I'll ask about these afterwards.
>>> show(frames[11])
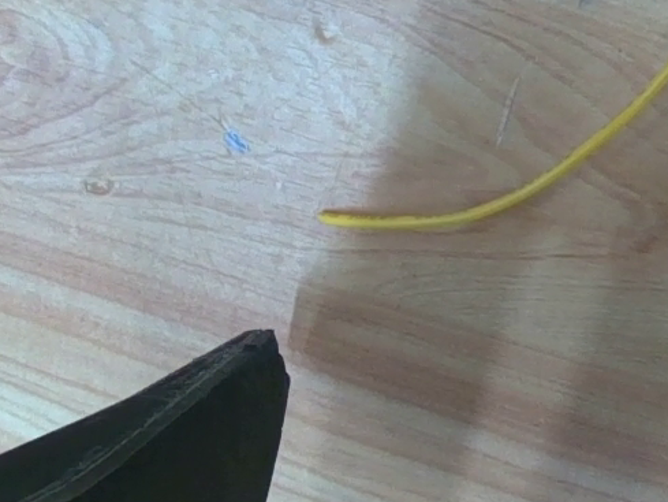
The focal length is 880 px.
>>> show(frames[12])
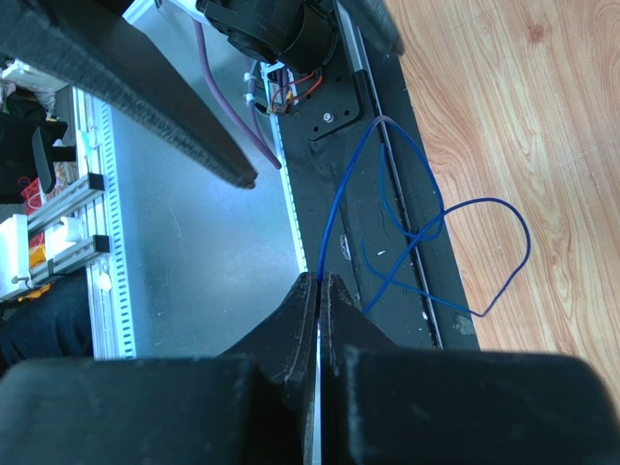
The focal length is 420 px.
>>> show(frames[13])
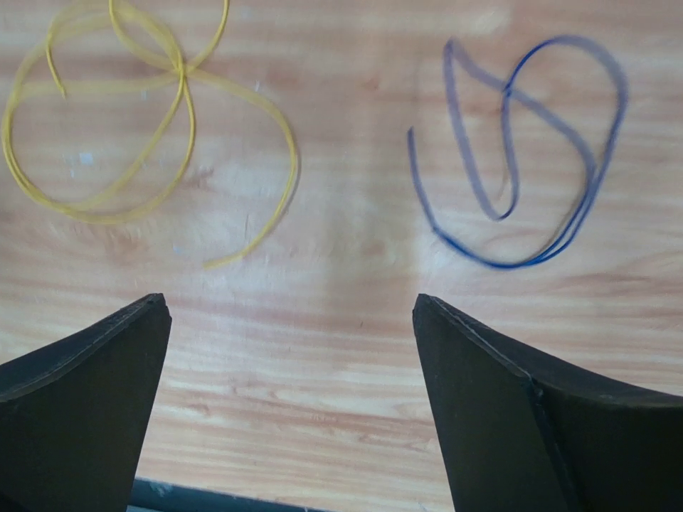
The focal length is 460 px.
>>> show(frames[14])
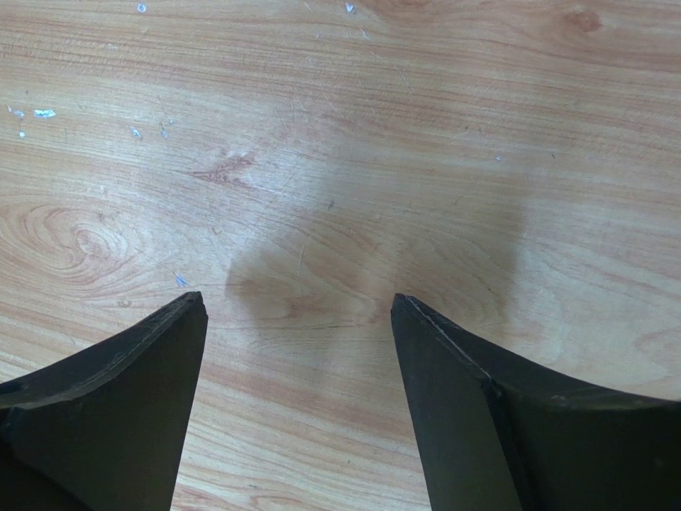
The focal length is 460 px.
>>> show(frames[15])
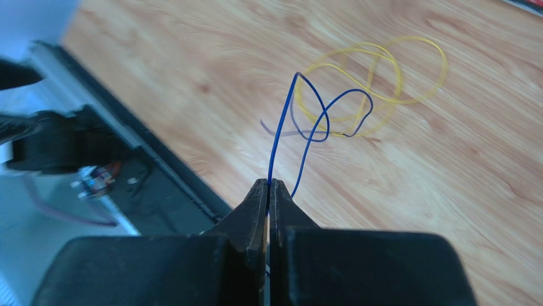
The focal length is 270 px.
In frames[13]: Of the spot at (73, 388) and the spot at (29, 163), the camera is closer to the spot at (73, 388).
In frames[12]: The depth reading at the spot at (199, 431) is 0.031 m.
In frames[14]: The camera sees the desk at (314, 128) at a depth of 0.145 m.
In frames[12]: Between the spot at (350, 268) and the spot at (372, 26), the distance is 0.329 m.
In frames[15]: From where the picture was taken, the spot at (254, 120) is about 0.407 m away.
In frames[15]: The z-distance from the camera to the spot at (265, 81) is 0.401 m.
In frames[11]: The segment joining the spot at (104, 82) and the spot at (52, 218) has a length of 0.028 m.
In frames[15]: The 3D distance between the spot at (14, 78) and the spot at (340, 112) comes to 0.343 m.
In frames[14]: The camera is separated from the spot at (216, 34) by 0.143 m.
